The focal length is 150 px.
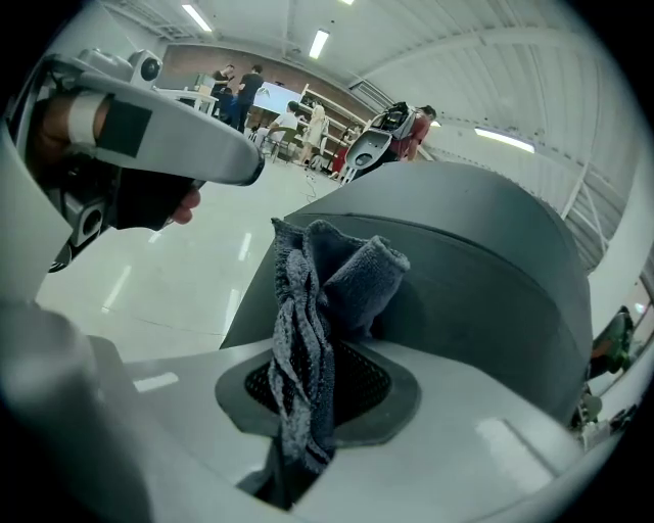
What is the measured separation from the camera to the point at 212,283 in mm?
505

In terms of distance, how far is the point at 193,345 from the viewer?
0.33m

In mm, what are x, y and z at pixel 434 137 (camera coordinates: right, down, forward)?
(3501, -3798, 3552)

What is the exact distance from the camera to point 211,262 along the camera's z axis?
0.57 m

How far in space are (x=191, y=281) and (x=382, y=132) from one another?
1570 mm

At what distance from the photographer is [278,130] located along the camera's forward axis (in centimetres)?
206.4

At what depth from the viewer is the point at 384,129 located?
3.385 ft

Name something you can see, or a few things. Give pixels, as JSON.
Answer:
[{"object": "dark grey cloth", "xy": [312, 317]}]

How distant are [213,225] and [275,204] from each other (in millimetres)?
582

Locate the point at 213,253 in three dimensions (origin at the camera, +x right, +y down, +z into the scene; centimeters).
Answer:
(-49.6, -1.2, 59.9)

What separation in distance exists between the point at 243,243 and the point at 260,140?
272.2 centimetres

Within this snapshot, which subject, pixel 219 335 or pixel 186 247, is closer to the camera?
pixel 219 335

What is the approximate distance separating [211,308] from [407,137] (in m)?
1.75

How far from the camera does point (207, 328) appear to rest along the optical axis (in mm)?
391

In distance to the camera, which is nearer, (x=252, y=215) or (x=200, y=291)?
(x=200, y=291)

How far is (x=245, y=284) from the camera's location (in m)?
0.57

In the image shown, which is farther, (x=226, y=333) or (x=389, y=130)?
(x=389, y=130)

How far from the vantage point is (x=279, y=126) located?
6.681ft
